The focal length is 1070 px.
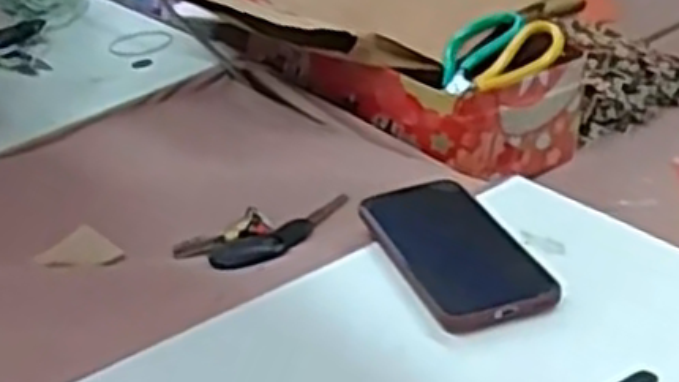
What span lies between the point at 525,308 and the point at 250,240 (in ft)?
0.71

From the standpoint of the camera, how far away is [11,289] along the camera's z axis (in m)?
0.76

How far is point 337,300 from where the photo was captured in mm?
654

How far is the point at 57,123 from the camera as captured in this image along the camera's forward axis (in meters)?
0.90

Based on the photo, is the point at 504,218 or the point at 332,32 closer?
the point at 504,218

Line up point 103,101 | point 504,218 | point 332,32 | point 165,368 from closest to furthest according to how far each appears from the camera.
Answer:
point 165,368 < point 504,218 < point 332,32 < point 103,101

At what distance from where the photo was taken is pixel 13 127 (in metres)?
0.88

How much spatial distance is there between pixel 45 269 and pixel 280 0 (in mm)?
378

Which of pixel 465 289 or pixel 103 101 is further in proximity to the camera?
pixel 103 101

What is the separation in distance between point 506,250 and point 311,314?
12.9cm

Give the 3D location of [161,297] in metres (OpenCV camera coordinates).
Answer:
(-0.120, 0.072, 0.720)

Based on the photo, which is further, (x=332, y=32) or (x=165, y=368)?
(x=332, y=32)

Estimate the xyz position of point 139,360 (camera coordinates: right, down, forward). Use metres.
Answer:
(-0.118, 0.100, 0.628)

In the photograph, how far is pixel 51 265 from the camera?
77.3 cm

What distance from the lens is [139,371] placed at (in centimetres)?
61.9

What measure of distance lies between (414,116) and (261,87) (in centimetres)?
15.5

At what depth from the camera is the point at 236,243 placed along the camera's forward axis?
2.490ft

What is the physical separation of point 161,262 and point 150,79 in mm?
279

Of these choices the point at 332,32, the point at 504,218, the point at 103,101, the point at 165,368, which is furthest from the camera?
the point at 103,101

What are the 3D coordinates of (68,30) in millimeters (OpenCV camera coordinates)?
(-282, -167, 1096)

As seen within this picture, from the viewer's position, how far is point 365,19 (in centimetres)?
100.5

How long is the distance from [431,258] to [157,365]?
0.598 ft

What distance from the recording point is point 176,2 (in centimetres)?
104.3
